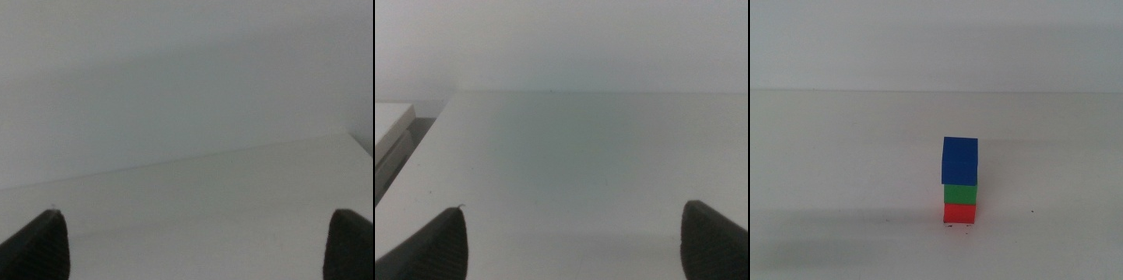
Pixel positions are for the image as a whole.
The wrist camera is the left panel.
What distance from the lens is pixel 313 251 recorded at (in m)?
0.421

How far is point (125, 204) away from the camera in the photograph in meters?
0.551

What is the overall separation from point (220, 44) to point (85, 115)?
0.224m

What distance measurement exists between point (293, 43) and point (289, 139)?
14.7 cm

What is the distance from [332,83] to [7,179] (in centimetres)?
51.9

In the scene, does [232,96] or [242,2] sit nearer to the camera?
[242,2]

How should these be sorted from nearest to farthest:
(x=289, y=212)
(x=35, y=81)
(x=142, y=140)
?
(x=289, y=212), (x=35, y=81), (x=142, y=140)

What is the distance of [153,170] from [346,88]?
305 millimetres

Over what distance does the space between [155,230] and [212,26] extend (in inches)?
11.29

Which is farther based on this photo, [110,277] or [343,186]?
[343,186]

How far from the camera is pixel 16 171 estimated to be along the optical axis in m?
0.666

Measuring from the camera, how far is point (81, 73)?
608 millimetres

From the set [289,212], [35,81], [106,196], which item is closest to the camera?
[289,212]

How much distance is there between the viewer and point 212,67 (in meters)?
0.610

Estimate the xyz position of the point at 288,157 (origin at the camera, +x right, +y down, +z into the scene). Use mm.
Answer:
(144, 24, 605)

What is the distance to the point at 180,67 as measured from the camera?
60.8 centimetres

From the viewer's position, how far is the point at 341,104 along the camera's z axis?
635 millimetres

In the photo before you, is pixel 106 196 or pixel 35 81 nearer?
pixel 106 196

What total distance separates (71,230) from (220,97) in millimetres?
280

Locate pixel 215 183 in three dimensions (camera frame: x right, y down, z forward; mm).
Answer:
(38, 58, 565)

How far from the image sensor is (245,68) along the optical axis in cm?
61.2

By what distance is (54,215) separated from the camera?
109 mm

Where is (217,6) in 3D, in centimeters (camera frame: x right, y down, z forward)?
(4.2, -18.2, 57.5)
